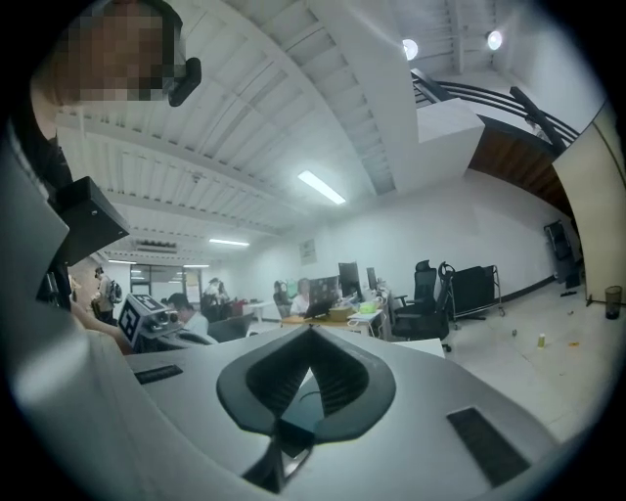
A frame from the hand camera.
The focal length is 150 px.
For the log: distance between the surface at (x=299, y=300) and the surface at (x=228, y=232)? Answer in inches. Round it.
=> Roughly 198 in.
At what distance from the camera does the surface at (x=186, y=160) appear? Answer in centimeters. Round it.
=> Roughly 198 cm.
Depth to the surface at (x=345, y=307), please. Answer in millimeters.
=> Roughly 1870 mm.
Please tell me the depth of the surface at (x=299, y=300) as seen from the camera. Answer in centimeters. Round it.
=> Roughly 295 cm.
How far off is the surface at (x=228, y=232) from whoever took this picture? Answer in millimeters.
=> Roughly 6127 mm.
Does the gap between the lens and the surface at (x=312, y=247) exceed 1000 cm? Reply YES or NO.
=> NO.
